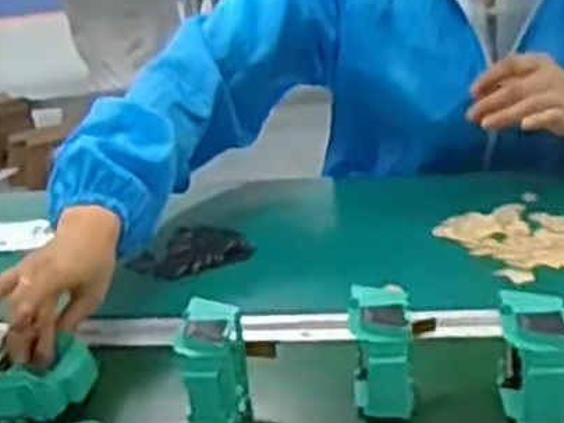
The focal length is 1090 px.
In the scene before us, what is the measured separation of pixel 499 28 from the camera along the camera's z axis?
1.115m

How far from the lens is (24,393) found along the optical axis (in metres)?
0.776

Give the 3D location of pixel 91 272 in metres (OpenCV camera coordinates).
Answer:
(-0.147, 0.047, 0.829)

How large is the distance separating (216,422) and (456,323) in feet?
0.622

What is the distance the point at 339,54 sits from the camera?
111.5 centimetres

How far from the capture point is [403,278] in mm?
943

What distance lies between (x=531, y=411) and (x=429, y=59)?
1.541 ft

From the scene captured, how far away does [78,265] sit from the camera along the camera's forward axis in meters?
0.832

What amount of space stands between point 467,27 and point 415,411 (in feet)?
1.457

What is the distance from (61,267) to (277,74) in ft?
1.164

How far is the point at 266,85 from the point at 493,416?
1.493ft

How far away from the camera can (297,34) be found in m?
1.087

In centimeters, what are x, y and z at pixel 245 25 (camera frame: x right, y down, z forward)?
(-3.6, -17.8, 105.6)

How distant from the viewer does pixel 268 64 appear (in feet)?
3.497

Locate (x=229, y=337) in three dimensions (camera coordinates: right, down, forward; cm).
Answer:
(-3.7, 8.7, 75.2)

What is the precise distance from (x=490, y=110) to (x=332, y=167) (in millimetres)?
343

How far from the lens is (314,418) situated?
790 millimetres

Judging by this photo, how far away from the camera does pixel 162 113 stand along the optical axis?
1.002m
